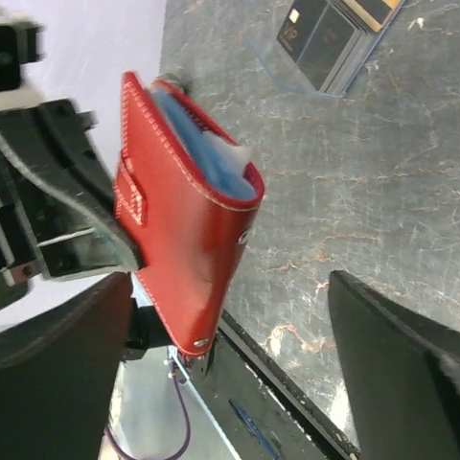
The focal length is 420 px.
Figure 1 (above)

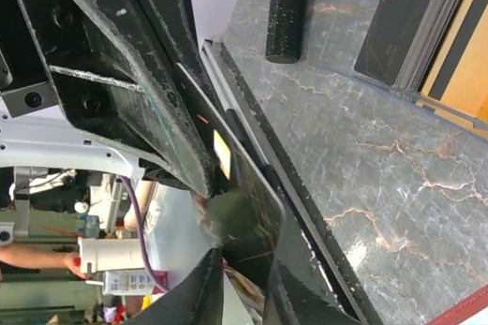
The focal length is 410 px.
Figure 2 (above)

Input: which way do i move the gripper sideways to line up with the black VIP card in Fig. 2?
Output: Right.
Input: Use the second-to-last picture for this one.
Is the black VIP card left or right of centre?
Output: Right.
